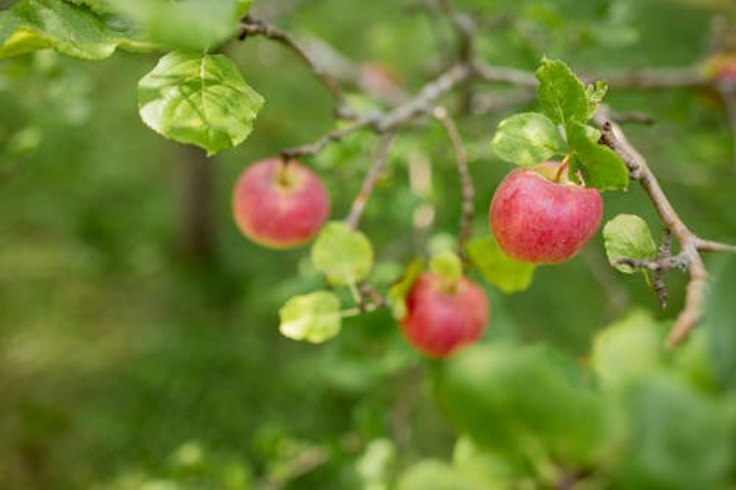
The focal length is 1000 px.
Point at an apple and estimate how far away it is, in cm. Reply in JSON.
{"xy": [543, 214], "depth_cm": 60.2}
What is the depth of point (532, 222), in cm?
60.5
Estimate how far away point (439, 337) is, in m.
0.761
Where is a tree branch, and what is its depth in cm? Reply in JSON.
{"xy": [670, 225], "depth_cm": 55.8}
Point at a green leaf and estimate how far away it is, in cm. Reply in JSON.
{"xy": [521, 402], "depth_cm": 42.1}
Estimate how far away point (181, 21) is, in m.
0.498
